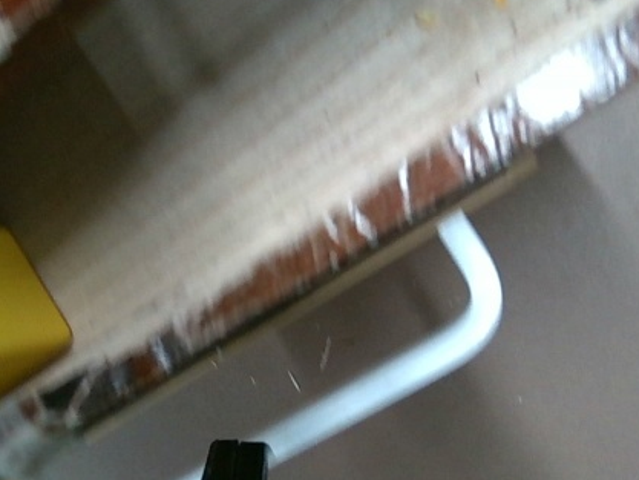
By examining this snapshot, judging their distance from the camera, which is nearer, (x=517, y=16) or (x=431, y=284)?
(x=517, y=16)

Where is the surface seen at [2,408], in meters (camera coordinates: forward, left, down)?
(0.150, 0.084, 0.045)

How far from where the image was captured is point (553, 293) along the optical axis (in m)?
0.282

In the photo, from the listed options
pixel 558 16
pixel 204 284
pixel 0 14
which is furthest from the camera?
pixel 558 16

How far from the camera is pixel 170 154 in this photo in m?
0.188

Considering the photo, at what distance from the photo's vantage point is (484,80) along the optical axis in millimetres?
161

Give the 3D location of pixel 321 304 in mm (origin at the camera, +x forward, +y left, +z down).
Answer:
(310, 0, 34)

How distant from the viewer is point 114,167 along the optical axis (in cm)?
19.3

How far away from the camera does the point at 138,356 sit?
134 millimetres

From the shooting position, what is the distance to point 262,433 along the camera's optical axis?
0.317 m

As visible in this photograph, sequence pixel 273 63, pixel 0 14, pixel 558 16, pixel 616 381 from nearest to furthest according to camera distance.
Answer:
pixel 0 14
pixel 558 16
pixel 273 63
pixel 616 381

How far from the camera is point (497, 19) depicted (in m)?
0.161

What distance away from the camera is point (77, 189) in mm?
197

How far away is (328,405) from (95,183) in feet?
0.571

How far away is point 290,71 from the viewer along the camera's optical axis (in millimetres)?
176

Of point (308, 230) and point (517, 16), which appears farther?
point (517, 16)

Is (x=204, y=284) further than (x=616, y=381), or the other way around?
(x=616, y=381)

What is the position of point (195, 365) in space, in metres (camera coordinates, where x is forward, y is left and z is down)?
(0.133, 0.028, 0.029)

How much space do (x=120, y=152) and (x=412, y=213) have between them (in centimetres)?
11.5

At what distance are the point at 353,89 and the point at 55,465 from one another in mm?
306

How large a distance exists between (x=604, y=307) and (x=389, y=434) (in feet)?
0.385

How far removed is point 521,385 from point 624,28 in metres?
0.210
